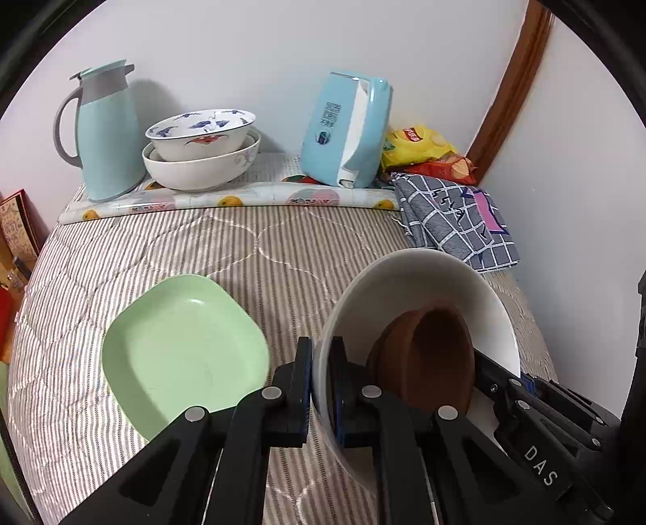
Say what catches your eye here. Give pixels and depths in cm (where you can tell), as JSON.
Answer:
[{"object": "brown bowl", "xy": [427, 354], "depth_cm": 12.3}, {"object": "folded checked cloth", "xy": [456, 218], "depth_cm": 38.4}, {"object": "green square plate", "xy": [182, 347], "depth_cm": 20.1}, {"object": "large white bowl", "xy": [419, 279], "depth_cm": 12.9}, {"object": "mint thermos jug", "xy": [101, 133]}]

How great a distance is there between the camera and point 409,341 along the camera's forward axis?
9.1 cm

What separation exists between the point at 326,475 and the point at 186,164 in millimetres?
378

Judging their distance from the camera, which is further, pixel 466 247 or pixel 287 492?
pixel 466 247

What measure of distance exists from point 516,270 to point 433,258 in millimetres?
596

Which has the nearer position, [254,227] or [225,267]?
[225,267]

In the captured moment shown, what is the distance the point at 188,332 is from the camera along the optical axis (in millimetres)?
210

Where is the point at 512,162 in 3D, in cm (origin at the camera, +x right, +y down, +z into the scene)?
(51.4, -31.3, 45.3)

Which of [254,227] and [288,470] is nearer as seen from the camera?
[288,470]

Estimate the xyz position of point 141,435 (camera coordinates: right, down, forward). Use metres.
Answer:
(-0.133, 0.116, 0.123)

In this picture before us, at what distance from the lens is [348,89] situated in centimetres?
28.6

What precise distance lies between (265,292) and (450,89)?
1.996 ft

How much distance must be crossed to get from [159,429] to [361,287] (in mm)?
194

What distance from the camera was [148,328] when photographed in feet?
0.649

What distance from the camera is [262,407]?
0.070 m

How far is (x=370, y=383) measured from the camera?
0.084m

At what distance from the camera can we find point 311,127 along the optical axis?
36.2 centimetres

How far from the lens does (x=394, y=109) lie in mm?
435
